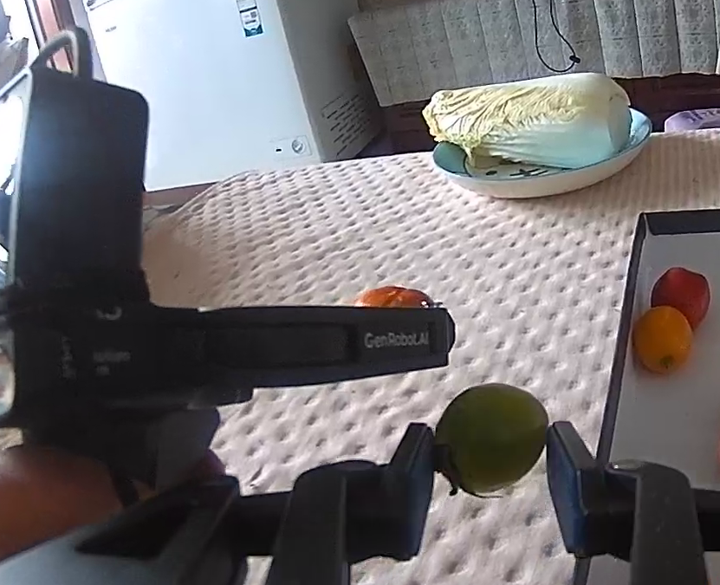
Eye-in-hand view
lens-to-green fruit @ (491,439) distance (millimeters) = 127
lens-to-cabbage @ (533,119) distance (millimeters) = 517
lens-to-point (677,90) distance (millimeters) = 1598
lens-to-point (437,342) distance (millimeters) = 192
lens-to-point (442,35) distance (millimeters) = 1831
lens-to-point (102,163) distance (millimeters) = 136
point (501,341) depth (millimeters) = 369
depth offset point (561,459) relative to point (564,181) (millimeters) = -379
